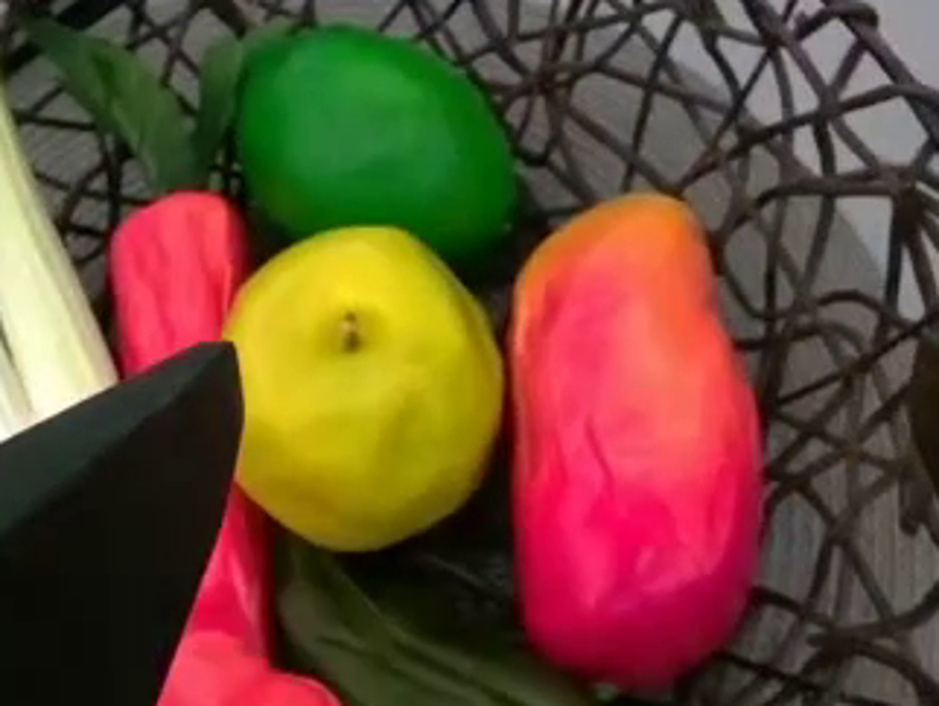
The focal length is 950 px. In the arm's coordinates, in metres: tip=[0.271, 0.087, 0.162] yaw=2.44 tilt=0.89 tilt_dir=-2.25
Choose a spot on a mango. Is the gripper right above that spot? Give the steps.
Mango: at (637, 450)
Where the gripper would land: (551, 570)
Offset right in the picture ≈ 0.019 m
Offset up in the picture ≈ 0.023 m
Picture right, in the arm's axes = (cos(yaw), sin(yaw)) = (cos(2.44), sin(2.44)) = (-0.764, 0.645)
Picture up, in the arm's axes = (-sin(yaw), cos(yaw)) = (-0.645, -0.764)
Move = offset right × picture right + offset up × picture up = 0.019 × (-0.764, 0.645) + 0.023 × (-0.645, -0.764) = (-0.029, -0.005) m
Goal = tip + move = (0.271, 0.087) + (-0.029, -0.005) = (0.242, 0.082) m
Distance to move = √((-0.029)² + (-0.005)²) = 0.029 m
Lined up (within 0.02 m)? 0.029 ≥ 0.02, so no
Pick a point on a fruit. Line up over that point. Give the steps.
Fruit: at (357, 331)
Where the gripper would land: (551, 570)
Offset right in the picture ≈ -0.043 m
Offset up in the picture ≈ 0.049 m
Picture right, in the arm's axes = (cos(yaw), sin(yaw)) = (cos(2.44), sin(2.44)) = (-0.764, 0.645)
Picture up, in the arm's axes = (-sin(yaw), cos(yaw)) = (-0.645, -0.764)
Move = offset right × picture right + offset up × picture up = -0.043 × (-0.764, 0.645) + 0.049 × (-0.645, -0.764) = (0.001, -0.065) m
Goal = tip + move = (0.271, 0.087) + (0.001, -0.065) = (0.272, 0.022) m
Distance to move = √(0.001² + (-0.065)²) = 0.065 m
Lined up to begin with (within 0.02 m)? 0.065 ≥ 0.02, so no
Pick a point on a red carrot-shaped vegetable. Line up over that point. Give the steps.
Red carrot-shaped vegetable: at (176, 246)
Where the gripper would land: (551, 570)
Offset right in the picture ≈ -0.096 m
Offset up in the picture ≈ 0.084 m
Picture right, in the arm's axes = (cos(yaw), sin(yaw)) = (cos(2.44), sin(2.44)) = (-0.764, 0.645)
Picture up, in the arm's axes = (-sin(yaw), cos(yaw)) = (-0.645, -0.764)
Move = offset right × picture right + offset up × picture up = -0.096 × (-0.764, 0.645) + 0.084 × (-0.645, -0.764) = (0.019, -0.126) m
Goal = tip + move = (0.271, 0.087) + (0.019, -0.126) = (0.290, -0.039) m
Distance to move = √(0.019² + (-0.126)²) = 0.127 m
Lined up to begin with (within 0.02 m)? 0.127 ≥ 0.02, so no
